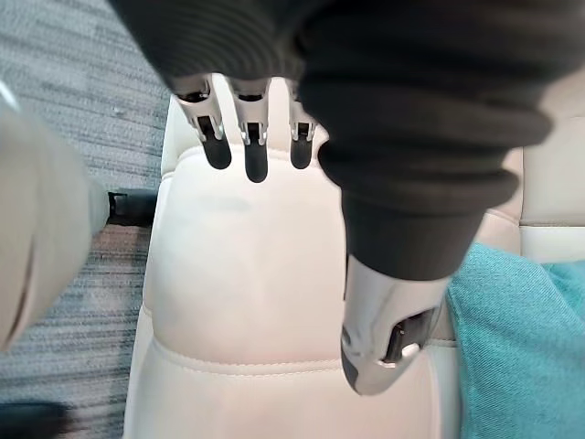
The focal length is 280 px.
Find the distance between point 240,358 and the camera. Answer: Along the camera's viewing axis, point 240,358 is 8.7 inches out.
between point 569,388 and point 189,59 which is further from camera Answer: Of point 569,388 and point 189,59, the one sitting further away is point 569,388.
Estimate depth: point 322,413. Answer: In camera coordinates, point 322,413 has a depth of 8.9 inches.
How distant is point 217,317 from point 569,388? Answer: As the crow flies, point 569,388 to point 217,317 is 13.4 inches.
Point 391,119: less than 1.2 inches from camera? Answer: No.
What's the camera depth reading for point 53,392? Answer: The distance between the lens and point 53,392 is 17.9 inches.
